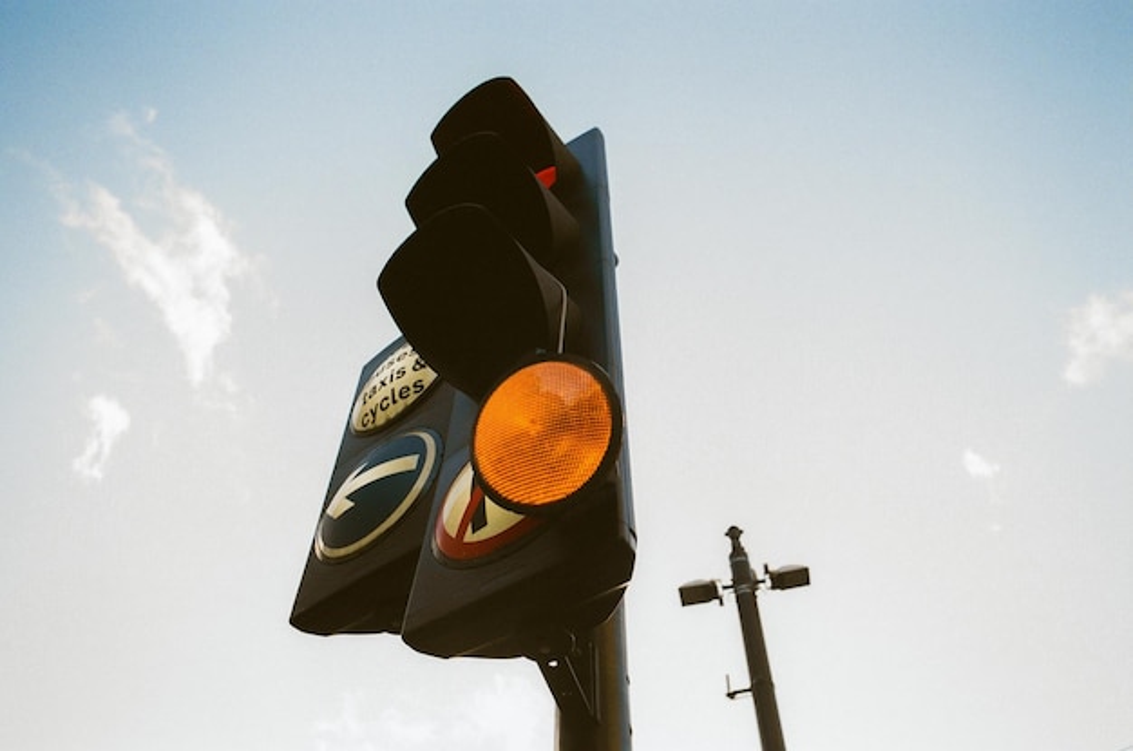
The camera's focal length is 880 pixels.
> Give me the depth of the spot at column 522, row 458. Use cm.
117.0 centimeters
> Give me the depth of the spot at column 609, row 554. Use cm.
125.2 centimeters
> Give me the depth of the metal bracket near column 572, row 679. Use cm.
132.1 centimeters
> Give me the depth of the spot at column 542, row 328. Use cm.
135.1 centimeters
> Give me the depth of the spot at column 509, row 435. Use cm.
117.6 centimeters
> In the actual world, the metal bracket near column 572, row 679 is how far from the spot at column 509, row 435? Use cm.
41.4 centimeters
